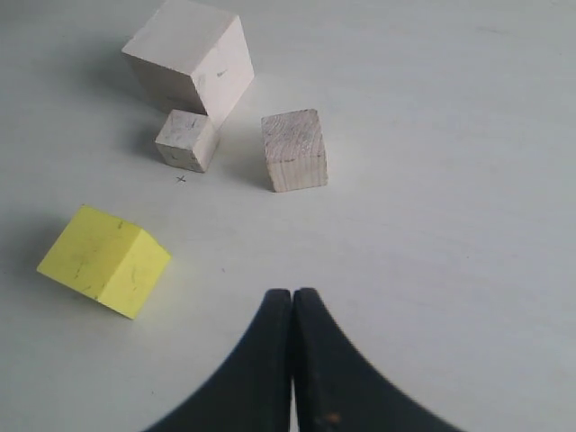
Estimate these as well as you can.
- Quick one: is the yellow cube at (103,256) under 40 mm wide?
- No.
- Quick one: is the tiny wood cube at (186,141) under 68 mm wide?
- Yes.
- Estimate depth: the tiny wood cube at (186,141). (Unit: mm)
- About 391 mm.
- Report the point-to-point distance between the tiny wood cube at (186,141) and the yellow cube at (103,256). (Unit: mm)
- Approximately 121 mm.
